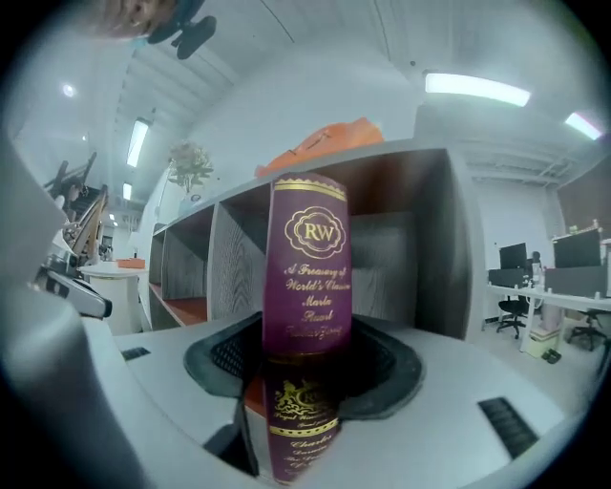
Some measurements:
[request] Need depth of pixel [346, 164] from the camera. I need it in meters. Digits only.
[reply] 0.108
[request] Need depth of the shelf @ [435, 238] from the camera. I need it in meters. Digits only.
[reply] 0.111
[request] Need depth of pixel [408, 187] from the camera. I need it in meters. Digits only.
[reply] 0.127
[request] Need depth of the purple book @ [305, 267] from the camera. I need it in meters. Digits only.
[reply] 0.074
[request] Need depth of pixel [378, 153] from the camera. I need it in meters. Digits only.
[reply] 0.092
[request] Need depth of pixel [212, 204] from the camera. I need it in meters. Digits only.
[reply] 0.190
